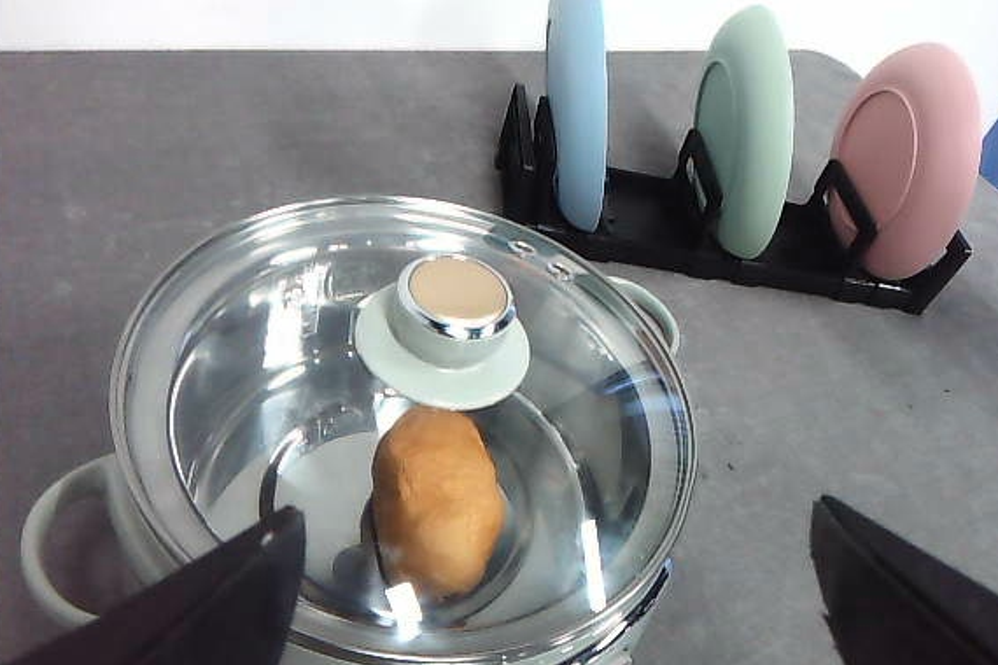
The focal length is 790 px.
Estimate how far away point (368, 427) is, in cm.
45.5
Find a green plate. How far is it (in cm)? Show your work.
Position in the image: (744, 100)
Opposite edges: (744, 9), (744, 258)
Apparent size = 258 - 9 = 249 px
True size ≈ 19.5 cm
Depth = focal length × true size / apparent size = 790 × 19.5 / 249 = 61.9 cm
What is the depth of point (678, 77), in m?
0.970
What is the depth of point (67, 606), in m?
0.259
